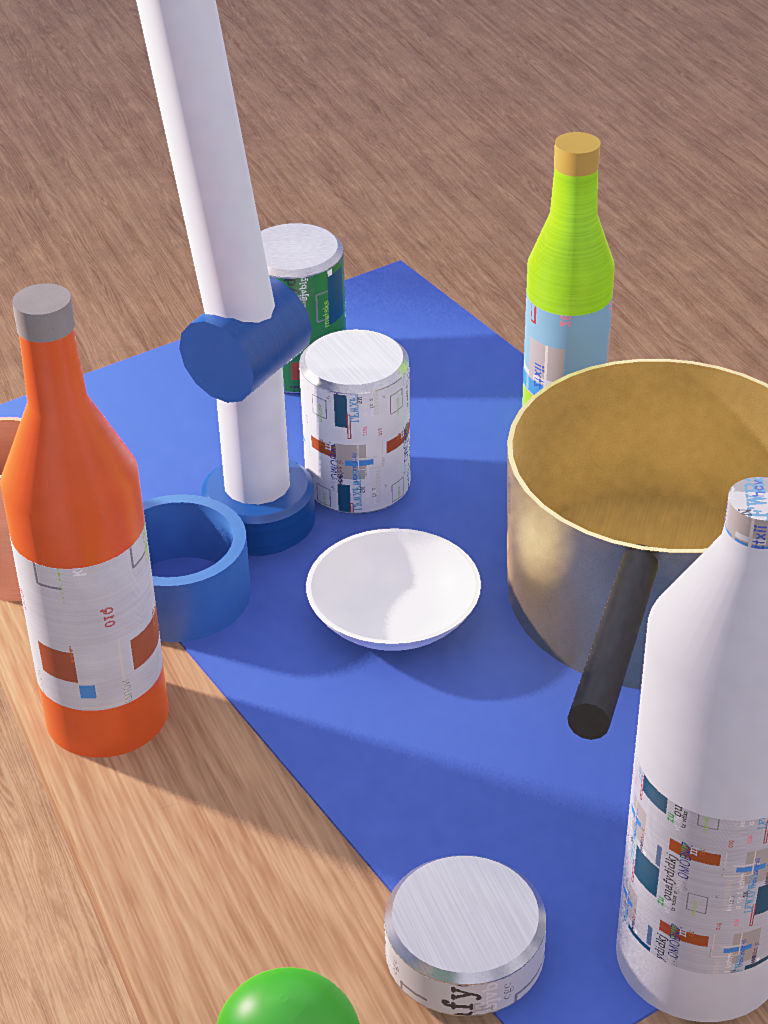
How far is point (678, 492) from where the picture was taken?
1276 millimetres

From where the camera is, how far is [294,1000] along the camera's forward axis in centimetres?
87.8

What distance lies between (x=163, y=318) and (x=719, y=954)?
7.190 ft

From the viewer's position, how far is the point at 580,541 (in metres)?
1.08

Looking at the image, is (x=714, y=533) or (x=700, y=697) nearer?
(x=700, y=697)

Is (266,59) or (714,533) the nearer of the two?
(714,533)

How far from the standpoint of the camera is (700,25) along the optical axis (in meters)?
3.81

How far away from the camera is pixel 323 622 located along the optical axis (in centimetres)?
119.2

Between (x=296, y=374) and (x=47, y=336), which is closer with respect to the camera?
(x=47, y=336)

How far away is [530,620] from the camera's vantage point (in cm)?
116.8

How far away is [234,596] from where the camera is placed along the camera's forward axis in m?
1.18

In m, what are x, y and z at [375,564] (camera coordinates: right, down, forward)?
(-0.006, 0.035, 1.217)

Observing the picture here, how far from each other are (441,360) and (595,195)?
0.24 metres

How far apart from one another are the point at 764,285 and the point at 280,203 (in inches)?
33.98

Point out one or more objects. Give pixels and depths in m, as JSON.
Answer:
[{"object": "pot", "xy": [623, 485], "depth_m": 1.276}, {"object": "can", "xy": [356, 420], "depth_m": 1.222}]

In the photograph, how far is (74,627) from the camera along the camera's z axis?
1.04m

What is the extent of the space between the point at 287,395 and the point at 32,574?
0.41 m

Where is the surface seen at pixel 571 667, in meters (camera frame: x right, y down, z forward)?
(0.118, 0.098, 1.154)
